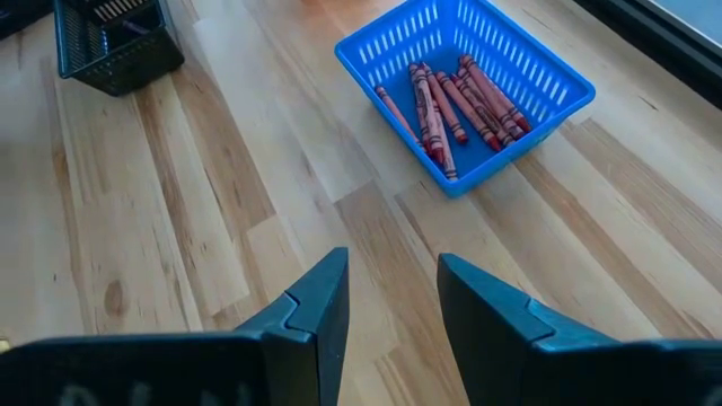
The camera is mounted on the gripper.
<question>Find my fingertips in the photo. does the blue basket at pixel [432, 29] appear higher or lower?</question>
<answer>Higher.</answer>
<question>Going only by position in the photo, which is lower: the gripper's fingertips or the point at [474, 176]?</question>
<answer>The gripper's fingertips.</answer>
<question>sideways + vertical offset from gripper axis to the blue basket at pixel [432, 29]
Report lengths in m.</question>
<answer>Right 0.043 m and up 0.085 m.</answer>
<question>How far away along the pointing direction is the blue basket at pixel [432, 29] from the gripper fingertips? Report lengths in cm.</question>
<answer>Roughly 24.5 cm.</answer>
